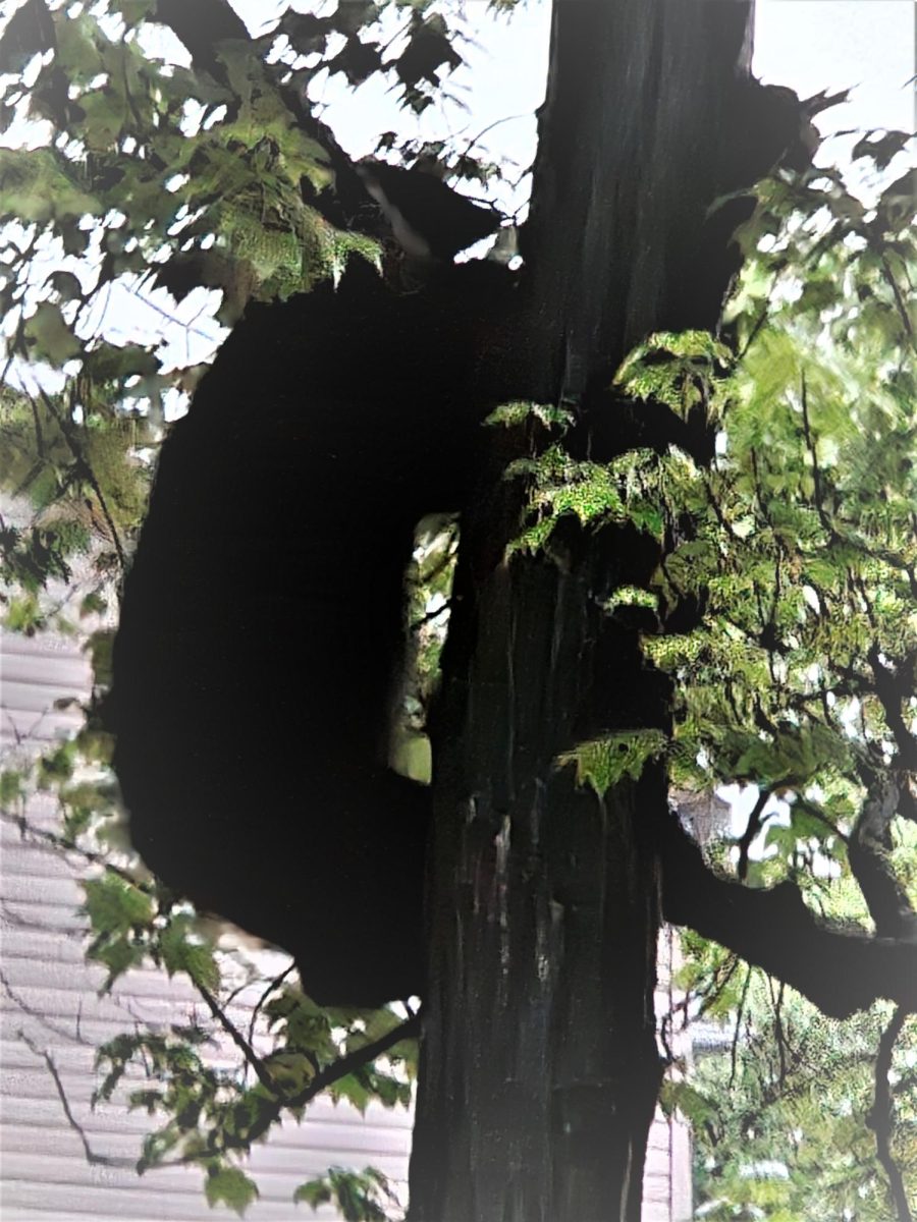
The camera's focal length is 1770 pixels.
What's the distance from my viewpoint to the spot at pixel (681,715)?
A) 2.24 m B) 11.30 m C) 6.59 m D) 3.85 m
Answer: A)
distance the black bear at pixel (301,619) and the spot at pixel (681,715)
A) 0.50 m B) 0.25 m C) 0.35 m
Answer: A)
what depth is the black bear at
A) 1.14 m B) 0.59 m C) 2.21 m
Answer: C)
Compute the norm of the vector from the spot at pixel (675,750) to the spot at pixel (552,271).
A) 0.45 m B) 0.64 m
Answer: B)
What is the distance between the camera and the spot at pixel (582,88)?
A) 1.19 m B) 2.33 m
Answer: B)
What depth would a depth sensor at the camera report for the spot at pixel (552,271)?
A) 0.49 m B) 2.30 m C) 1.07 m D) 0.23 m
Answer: B)
